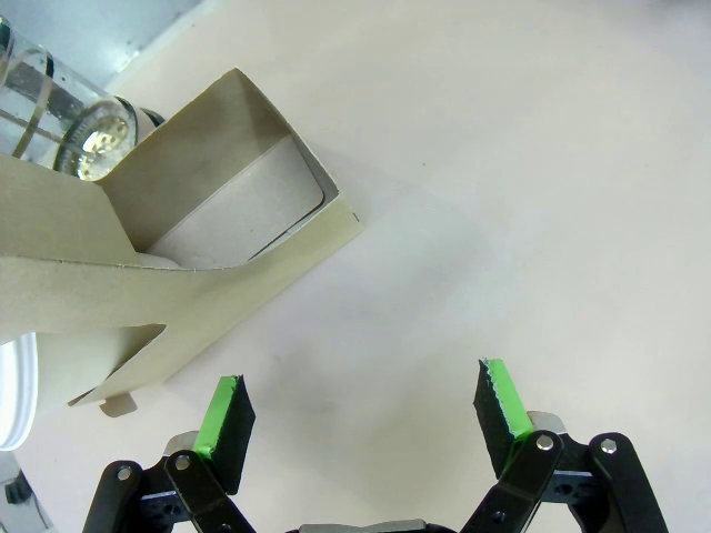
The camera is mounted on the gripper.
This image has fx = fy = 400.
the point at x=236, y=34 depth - 28.2 cm
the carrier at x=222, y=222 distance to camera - 26.6 cm
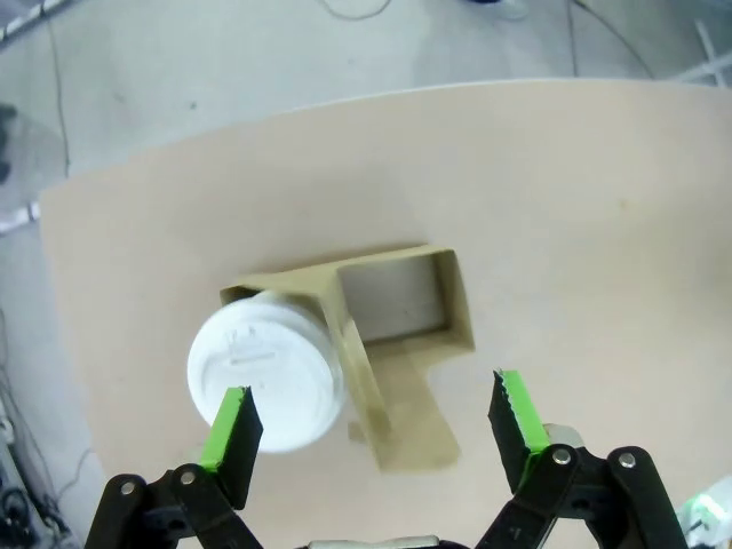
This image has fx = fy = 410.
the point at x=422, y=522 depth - 40.5 cm
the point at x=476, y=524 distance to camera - 40.8 cm
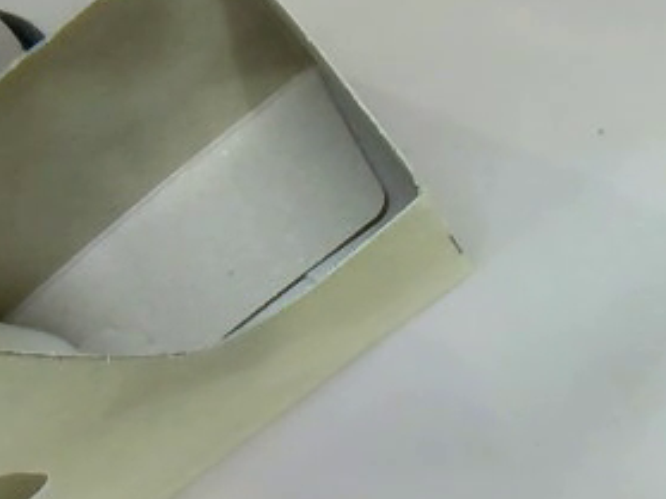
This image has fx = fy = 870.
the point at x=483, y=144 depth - 25.6 cm
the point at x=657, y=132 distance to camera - 24.1 cm
